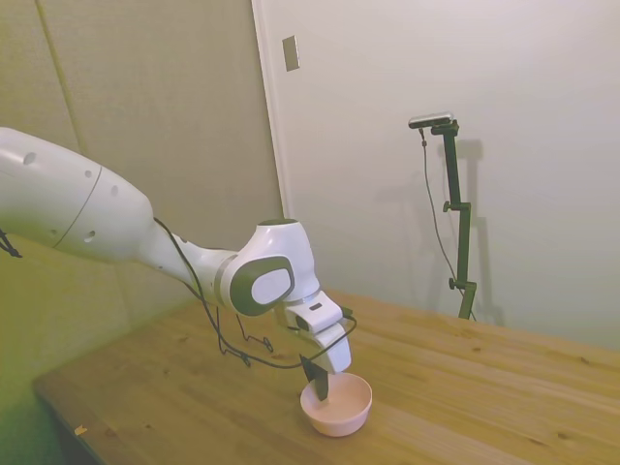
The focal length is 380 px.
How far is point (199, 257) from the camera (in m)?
0.63
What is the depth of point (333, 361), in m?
0.60
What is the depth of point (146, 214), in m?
0.46
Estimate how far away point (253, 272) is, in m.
0.55
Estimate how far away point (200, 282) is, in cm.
62.1
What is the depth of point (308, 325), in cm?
59.7
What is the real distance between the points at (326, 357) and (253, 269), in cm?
19.2
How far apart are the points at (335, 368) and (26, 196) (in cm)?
46.6
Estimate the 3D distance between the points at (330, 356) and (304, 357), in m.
0.12
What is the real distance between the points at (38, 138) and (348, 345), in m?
0.50
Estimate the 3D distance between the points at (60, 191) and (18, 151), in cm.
5.1
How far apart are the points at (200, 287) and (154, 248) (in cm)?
10.2
